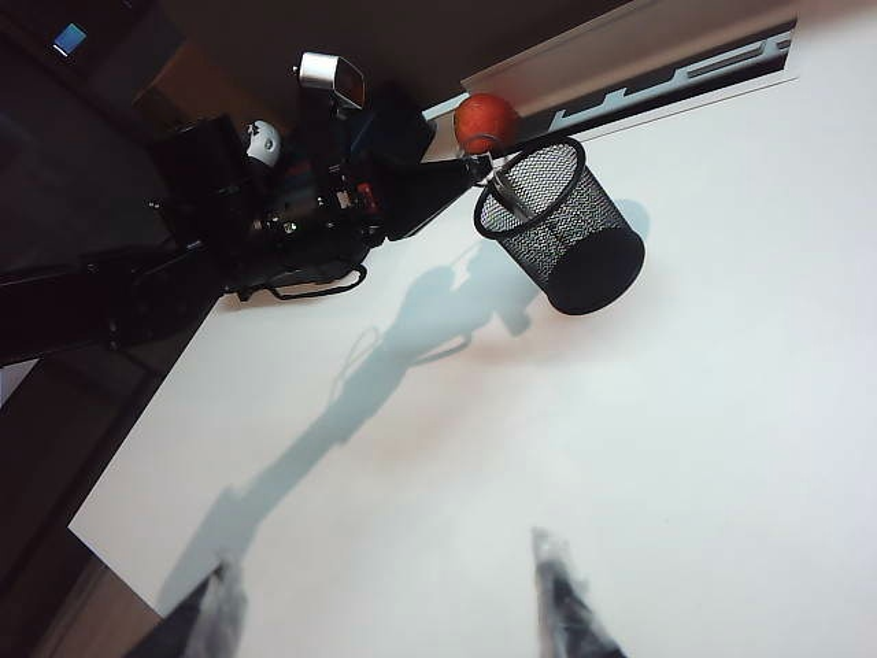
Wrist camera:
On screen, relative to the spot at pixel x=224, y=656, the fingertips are higher.
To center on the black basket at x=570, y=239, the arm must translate right.
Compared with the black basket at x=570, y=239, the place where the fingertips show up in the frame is lower.
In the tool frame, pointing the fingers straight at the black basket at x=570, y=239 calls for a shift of 0.09 m to the right and 0.09 m down.
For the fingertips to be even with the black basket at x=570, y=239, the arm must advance 0.34 m.
